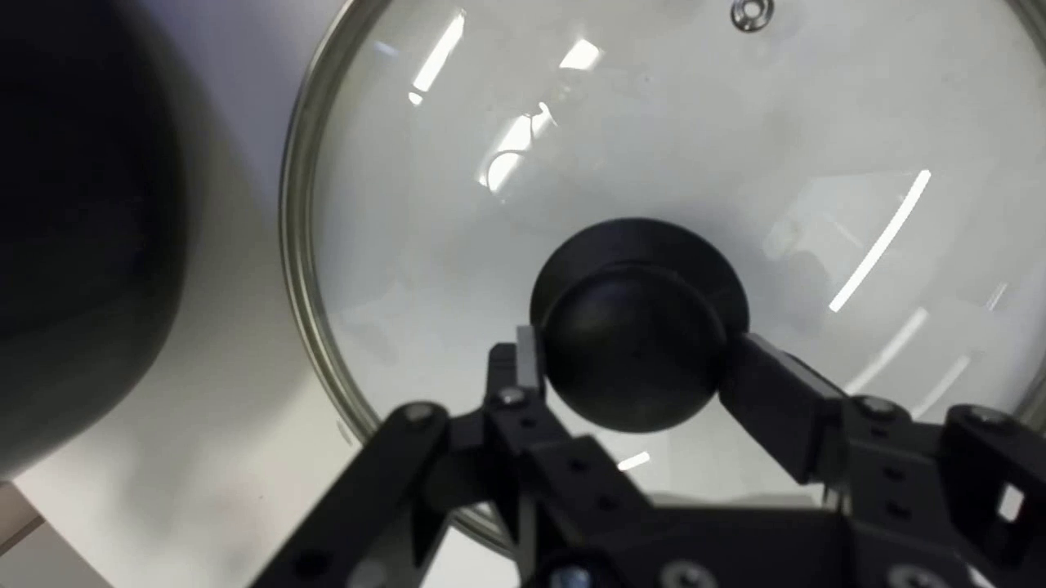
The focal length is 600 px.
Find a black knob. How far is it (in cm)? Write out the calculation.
Position in the image: (636, 360)
Edges: (583, 416), (681, 227)
Size in the image = √((681 - 583)² + (416 - 227)²) = 213 px
True size ≈ 6.0 cm
Distance = focal length × true size / size in the image = 600 × 6.0 / 213 = 16.9 cm
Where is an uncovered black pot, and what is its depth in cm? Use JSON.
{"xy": [78, 245], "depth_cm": 16.7}
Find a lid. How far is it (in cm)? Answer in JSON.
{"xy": [653, 148], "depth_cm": 18.6}
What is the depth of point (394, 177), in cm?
21.0
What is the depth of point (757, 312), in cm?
19.9
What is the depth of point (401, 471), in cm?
10.0
